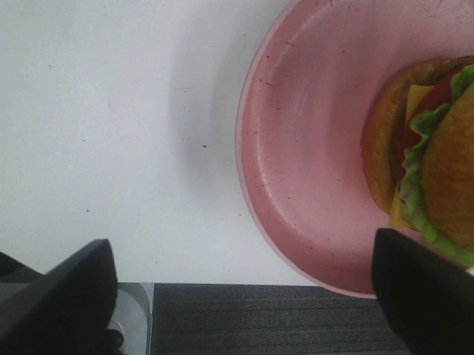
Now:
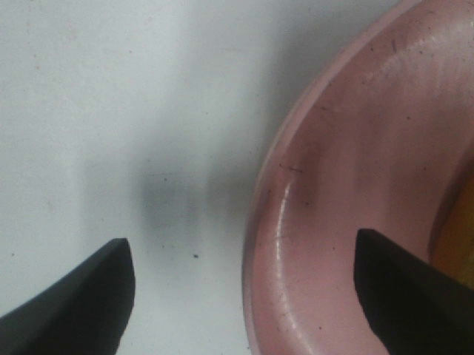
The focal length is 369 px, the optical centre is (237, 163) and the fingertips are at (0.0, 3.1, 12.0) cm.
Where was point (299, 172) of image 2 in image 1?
[271, 86]
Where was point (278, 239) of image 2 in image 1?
[259, 133]
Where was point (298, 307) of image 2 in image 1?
[273, 181]
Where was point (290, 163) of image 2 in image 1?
[265, 79]
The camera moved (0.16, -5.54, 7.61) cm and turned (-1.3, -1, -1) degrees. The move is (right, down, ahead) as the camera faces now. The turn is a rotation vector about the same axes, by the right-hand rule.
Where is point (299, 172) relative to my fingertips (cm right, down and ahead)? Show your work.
Match in image 1: (271, 86)
Lens distortion: small
With the camera's turn undone = (271, 86) rotated by (1.3, 1, 1) degrees = (279, 78)
Parallax in y = 78 - 172 = -94 px
Pixels from centre = 78 - 163 = -85 px
Depth = (focal length * move down - pixels from centre * move ahead) / parallax = (369 * (-5.54) - (-85) * 7.61) / (-94) = (-2044.26 - (-646.85)) / (-94) = -1397.41 / (-94) = 14.9 cm
Right of the camera = (x - centre x) * depth / focal length = (299 - 237) * 14.9 / 369 = 2.5 cm
Down from the camera = (y - centre y) * depth / focal length = (172 - 163) * 14.9 / 369 = 0.4 cm
From the fingertips = (right, down, depth) - fingertips = (2.5, 0.4, 14.9) - (0.0, 3.1, 12.0) = (2.5, -2.7, 2.9) cm
Would the fingertips close on that exact spot? no
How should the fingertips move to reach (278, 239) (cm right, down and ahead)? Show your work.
Match in image 1: (259, 133)
Lens distortion: small
With the camera's turn undone = (259, 133) rotated by (1.3, 1, 1) degrees = (266, 125)
Parallax in y = 125 - 239 = -114 px
Pixels from centre = 125 - 163 = -38 px
Depth = (focal length * move down - pixels from centre * move ahead) / parallax = (369 * (-5.54) - (-38) * 7.61) / (-114) = (-2044.26 - (-289.18)) / (-114) = -1755.08 / (-114) = 15.4 cm
Right of the camera = (x - centre x) * depth / focal length = (278 - 237) * 15.4 / 369 = 1.7 cm
Down from the camera = (y - centre y) * depth / focal length = (239 - 163) * 15.4 / 369 = 3.2 cm
From the fingertips = (right, down, depth) - fingertips = (1.7, 3.2, 15.4) - (0.0, 3.1, 12.0) = (1.7, 0.1, 3.4) cm
Would the fingertips close on that exact spot? no
